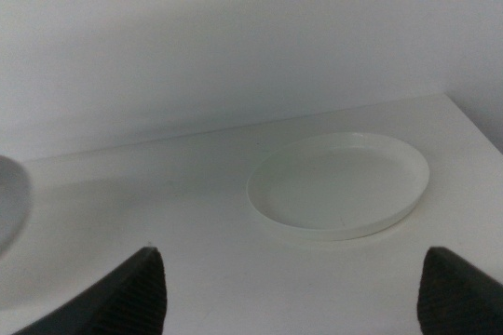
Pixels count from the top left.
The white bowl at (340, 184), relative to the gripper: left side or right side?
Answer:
That's right.
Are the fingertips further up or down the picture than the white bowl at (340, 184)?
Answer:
The fingertips are further down in the picture.
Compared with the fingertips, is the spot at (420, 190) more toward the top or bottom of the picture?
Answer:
The spot at (420, 190) is nearer the top of the picture than the fingertips.
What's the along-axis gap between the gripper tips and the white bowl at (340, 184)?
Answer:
The white bowl at (340, 184) is 12 in ahead.
